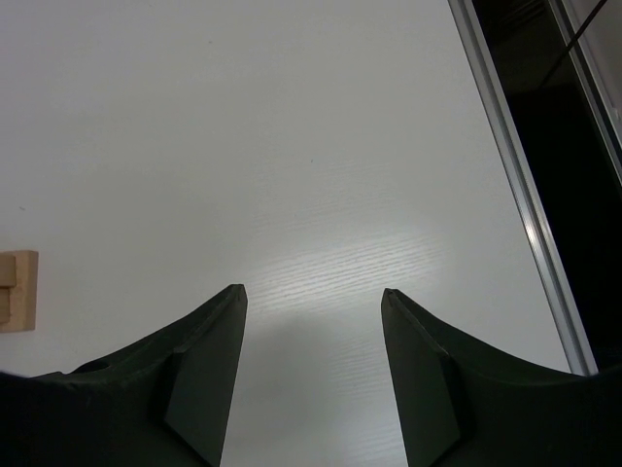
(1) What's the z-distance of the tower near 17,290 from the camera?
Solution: About 13.9 inches.
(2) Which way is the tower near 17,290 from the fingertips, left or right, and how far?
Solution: Around 10.9 inches left.
